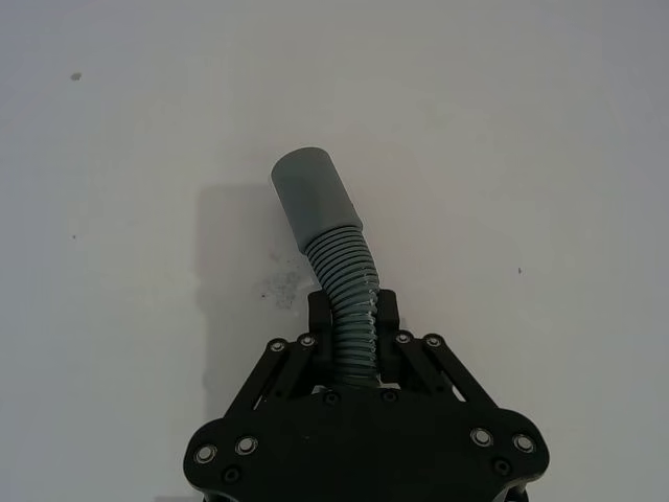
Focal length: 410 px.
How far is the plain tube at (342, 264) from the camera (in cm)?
17.0
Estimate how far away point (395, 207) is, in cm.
19.3
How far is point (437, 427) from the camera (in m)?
0.105
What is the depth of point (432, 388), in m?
0.129
